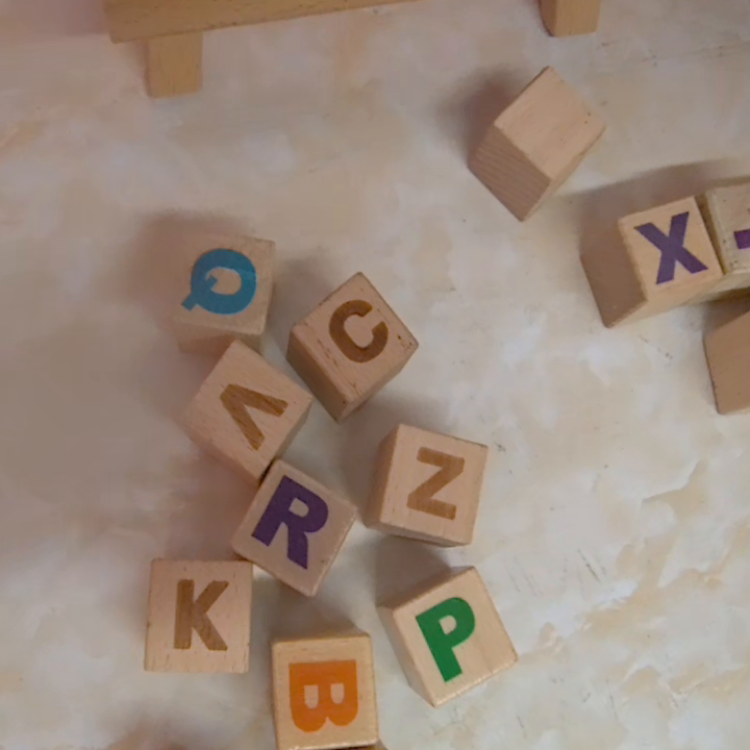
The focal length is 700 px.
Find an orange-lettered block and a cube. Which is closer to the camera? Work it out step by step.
Orange-lettered block: pixel (323, 668), depth ≈ 20.3 cm
Cube: pixel (545, 130), depth ≈ 23.6 cm
Compare the depths: 20.3 < 23.6
Answer: orange-lettered block
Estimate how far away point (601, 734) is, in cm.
23.6
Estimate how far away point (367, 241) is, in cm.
25.6
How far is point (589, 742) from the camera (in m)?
0.235
